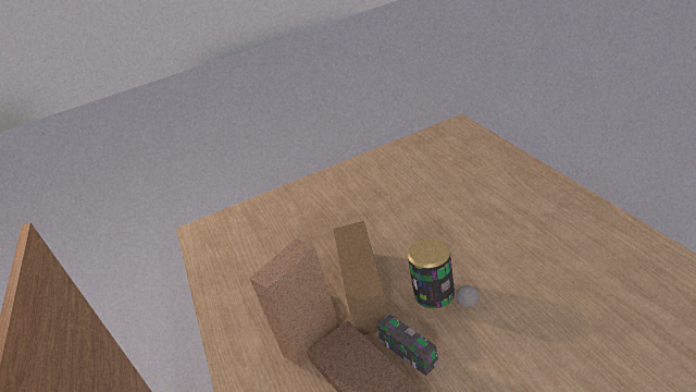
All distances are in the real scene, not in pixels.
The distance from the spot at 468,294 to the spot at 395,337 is 0.153 m.
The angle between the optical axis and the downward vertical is 55 degrees.
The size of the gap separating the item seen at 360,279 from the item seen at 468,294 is 0.122 m.
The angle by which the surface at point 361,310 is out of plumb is 0 degrees.
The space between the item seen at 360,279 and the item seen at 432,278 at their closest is 0.055 m.
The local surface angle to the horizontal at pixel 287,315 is 90 degrees.
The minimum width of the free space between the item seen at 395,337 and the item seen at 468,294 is 0.108 m.
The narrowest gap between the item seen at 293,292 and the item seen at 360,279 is 0.028 m.
